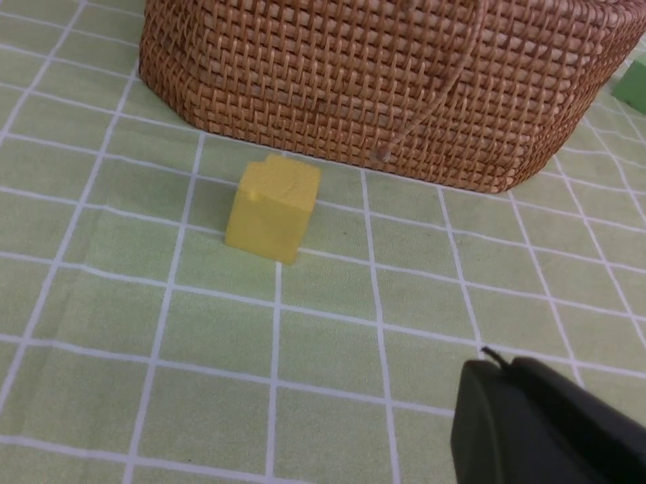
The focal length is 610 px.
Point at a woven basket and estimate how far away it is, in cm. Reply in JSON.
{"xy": [435, 91], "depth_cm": 31.0}
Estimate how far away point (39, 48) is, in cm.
36.7
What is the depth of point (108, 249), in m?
0.27
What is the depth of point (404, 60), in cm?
29.9
